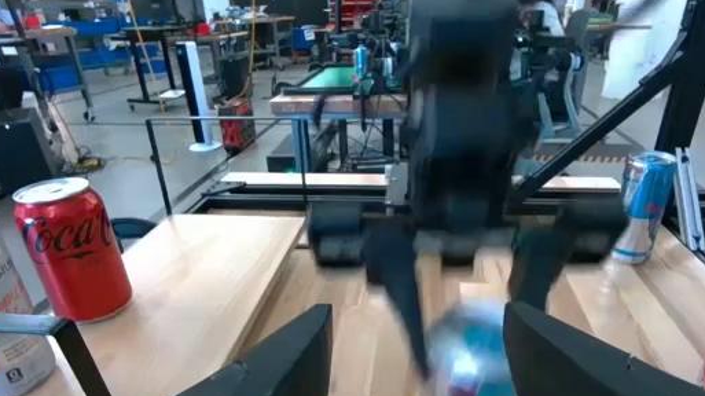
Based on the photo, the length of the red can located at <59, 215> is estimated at 127 mm.
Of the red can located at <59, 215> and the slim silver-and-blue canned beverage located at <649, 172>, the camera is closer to the red can.
